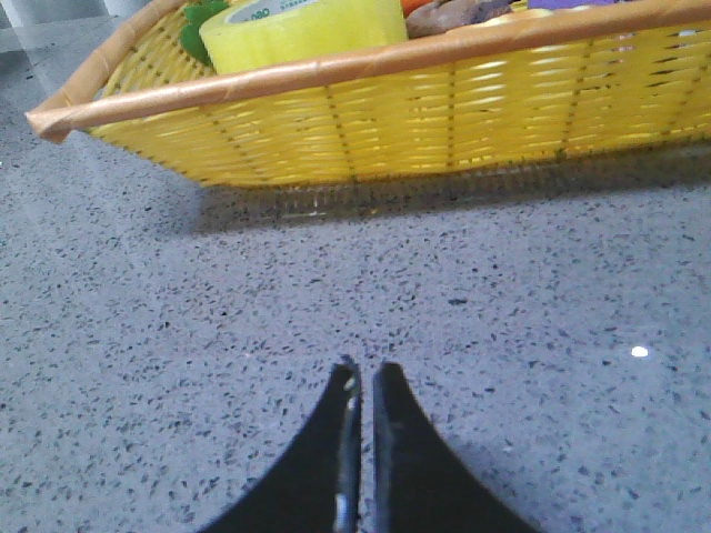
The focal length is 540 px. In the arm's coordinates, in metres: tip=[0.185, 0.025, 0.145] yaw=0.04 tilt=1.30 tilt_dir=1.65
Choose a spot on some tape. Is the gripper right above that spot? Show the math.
Tape: at (250, 36)
Going straight down, the gripper lands at: (387, 491)
Offset right in the image ≈ -0.045 m
Offset up in the image ≈ 0.206 m
Image right, in the arm's axes = (cos(yaw), sin(yaw)) = (cos(0.04), sin(0.04)) = (0.999, 0.040)
Image up, in the arm's axes = (-sin(yaw), cos(yaw)) = (-0.040, 0.999)
Move = offset right × image right + offset up × image up = -0.045 × (0.999, 0.040) + 0.206 × (-0.040, 0.999) = (-0.053, 0.204) m
Goal = tip + move = (0.185, 0.025) + (-0.053, 0.204) = (0.132, 0.229) m
Distance to move = √((-0.053)² + 0.204²) = 0.211 m
Lined up (within 0.02 m)? 0.211 ≥ 0.02, so no
